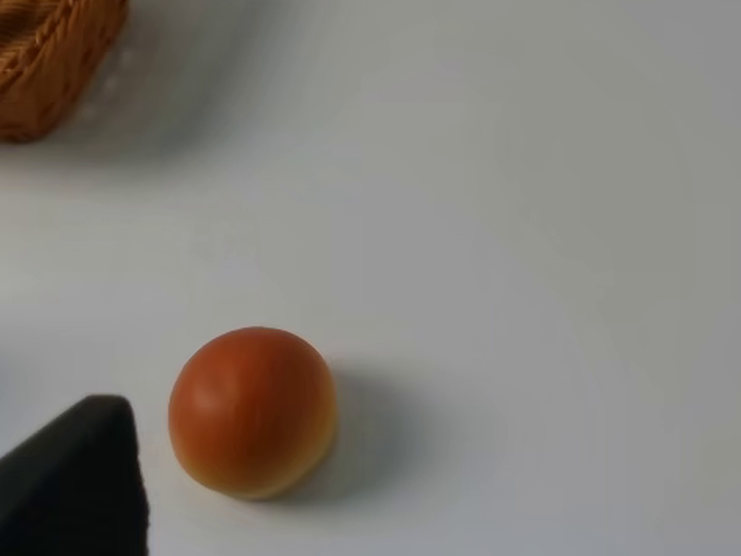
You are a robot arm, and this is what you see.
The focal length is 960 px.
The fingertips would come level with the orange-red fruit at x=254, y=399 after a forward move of 0.197m.
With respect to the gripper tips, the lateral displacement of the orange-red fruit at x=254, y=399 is 0.074m to the left.
